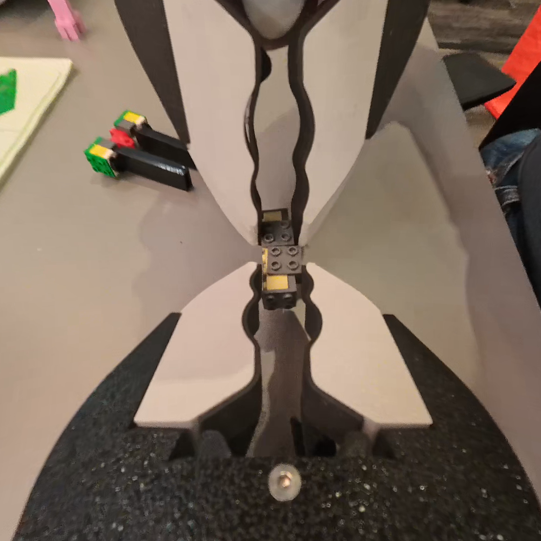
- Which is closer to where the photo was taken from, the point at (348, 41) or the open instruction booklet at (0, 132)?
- the point at (348, 41)
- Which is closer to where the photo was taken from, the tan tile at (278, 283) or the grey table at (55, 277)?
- the tan tile
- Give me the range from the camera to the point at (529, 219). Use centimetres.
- 19.5 centimetres
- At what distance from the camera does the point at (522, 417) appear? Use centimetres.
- 13.8 centimetres
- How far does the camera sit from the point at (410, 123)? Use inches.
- 10.2 inches
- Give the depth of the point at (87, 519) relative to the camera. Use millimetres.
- 45 millimetres
